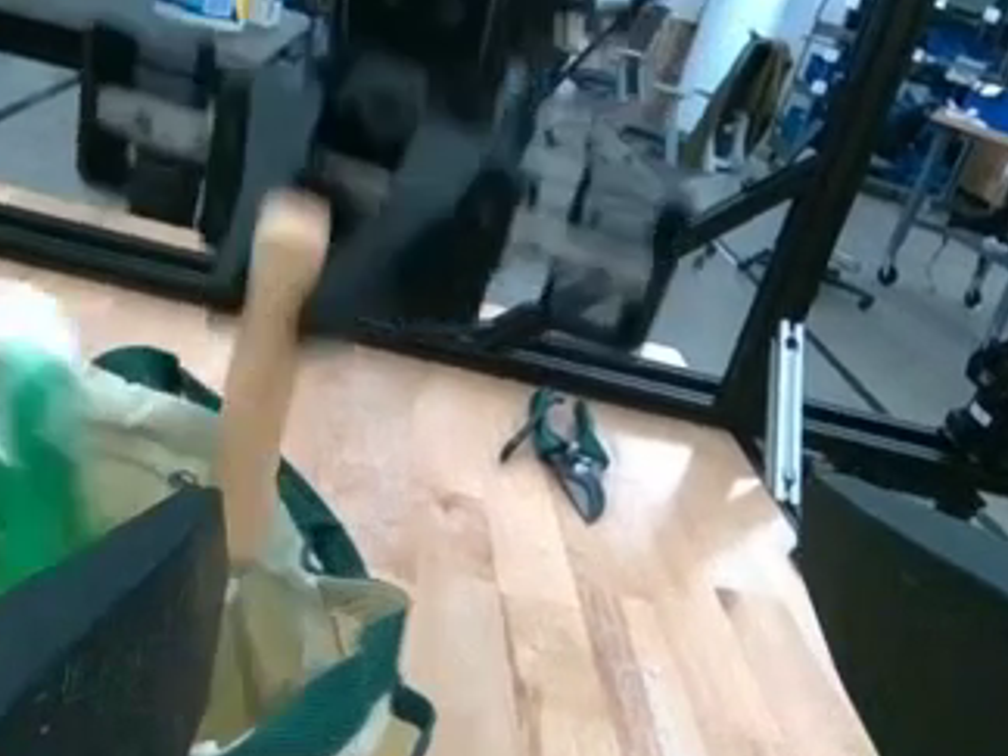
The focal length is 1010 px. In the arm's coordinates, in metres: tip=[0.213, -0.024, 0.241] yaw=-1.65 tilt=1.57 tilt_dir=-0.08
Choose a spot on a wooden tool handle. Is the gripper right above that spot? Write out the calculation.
Wooden tool handle: pixel (290, 238)
Where the gripper would land: below the picture
Offset right in the picture: about -0.037 m
Offset up in the picture: about 0.123 m
Picture right, in the arm's axes = (cos(yaw), sin(yaw)) = (cos(-1.65), sin(-1.65)) = (-0.079, -0.997)
Picture up, in the arm's axes = (-sin(yaw), cos(yaw)) = (0.997, -0.079)
Move = offset right * picture right + offset up * picture up = -0.037 * (-0.079, -0.997) + 0.123 * (0.997, -0.079) = (0.126, 0.027) m
Target = tip + move = (0.213, -0.024) + (0.126, 0.027) = (0.339, 0.003) m
Length of the move = sqrt(0.126^2 + 0.027^2) = 0.129 m
Lined up (within 0.02 m)? 0.129 >= 0.02, so no
